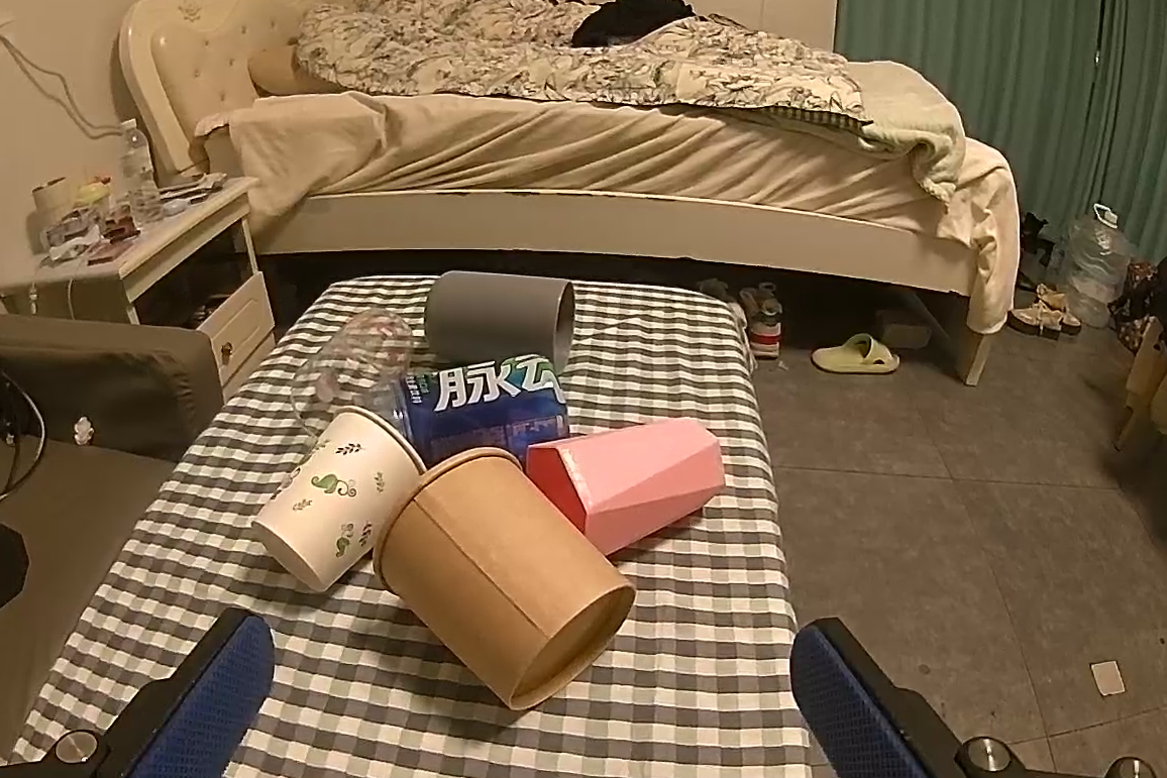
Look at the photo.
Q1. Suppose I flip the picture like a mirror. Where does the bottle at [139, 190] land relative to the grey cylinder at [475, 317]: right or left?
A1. right

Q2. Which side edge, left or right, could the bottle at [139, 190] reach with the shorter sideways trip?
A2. left

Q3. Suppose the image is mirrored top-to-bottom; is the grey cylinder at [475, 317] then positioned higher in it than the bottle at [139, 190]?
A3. yes

